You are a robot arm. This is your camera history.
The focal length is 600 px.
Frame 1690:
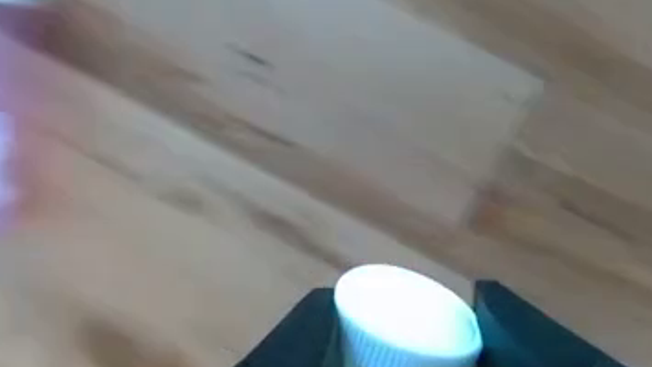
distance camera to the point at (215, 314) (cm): 14.8
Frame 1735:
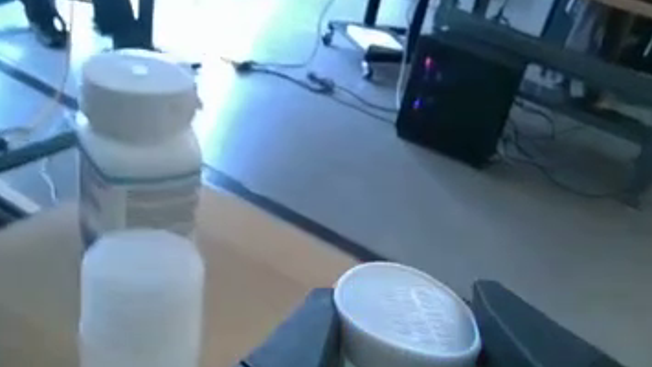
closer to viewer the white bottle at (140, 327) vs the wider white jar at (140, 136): white bottle
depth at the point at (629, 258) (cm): 227.8
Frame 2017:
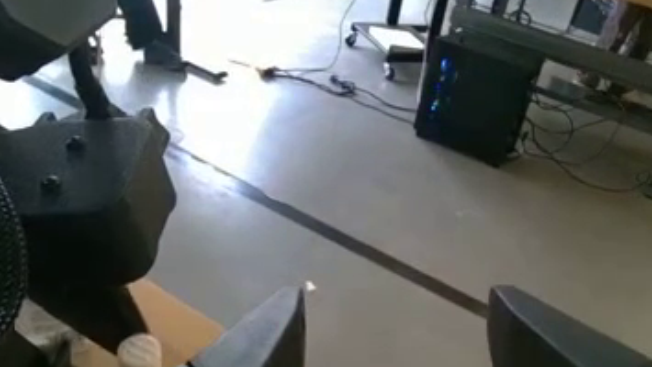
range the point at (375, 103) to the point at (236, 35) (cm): 108.7
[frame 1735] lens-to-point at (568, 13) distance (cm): 376.1
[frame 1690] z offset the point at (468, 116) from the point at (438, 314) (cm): 2.9
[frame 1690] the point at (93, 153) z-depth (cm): 15.0
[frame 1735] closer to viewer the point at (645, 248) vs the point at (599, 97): point at (645, 248)
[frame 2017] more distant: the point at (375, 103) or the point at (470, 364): point at (375, 103)
